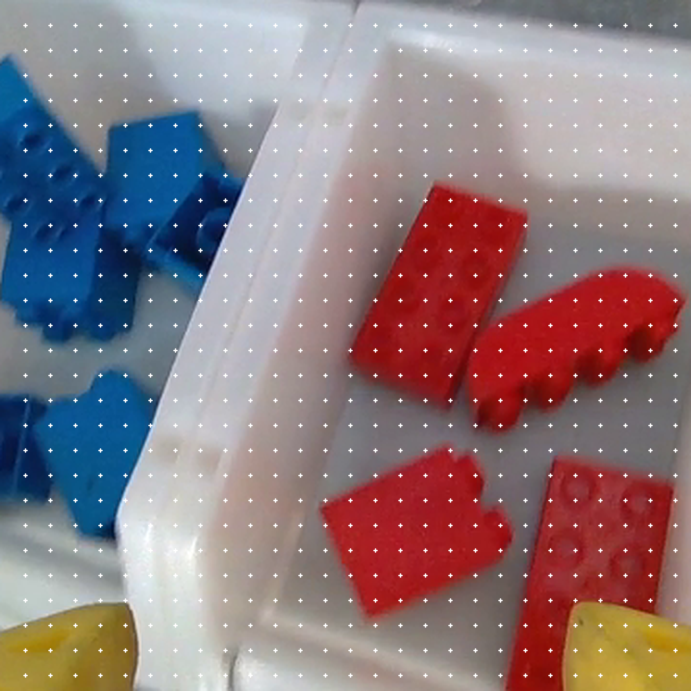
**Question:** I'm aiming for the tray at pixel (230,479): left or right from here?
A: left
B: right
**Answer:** A

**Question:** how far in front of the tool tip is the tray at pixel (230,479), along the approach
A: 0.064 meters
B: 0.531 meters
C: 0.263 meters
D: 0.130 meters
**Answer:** A

